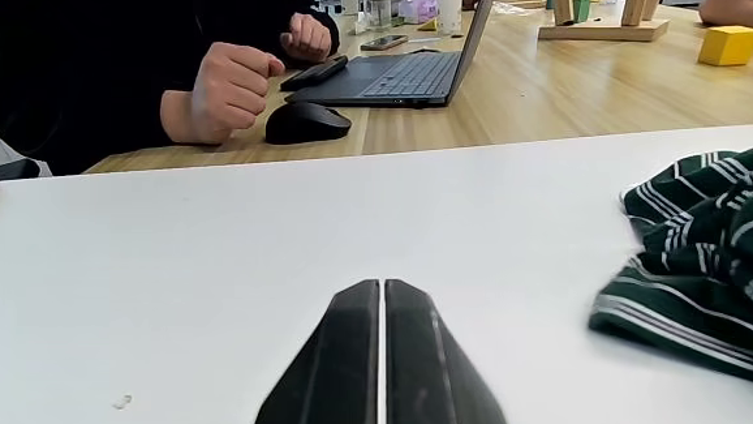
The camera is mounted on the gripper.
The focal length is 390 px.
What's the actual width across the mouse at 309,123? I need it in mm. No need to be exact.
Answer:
43
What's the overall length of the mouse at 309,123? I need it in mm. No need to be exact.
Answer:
88
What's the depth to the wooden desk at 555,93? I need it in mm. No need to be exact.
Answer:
466
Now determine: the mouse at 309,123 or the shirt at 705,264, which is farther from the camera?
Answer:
mouse
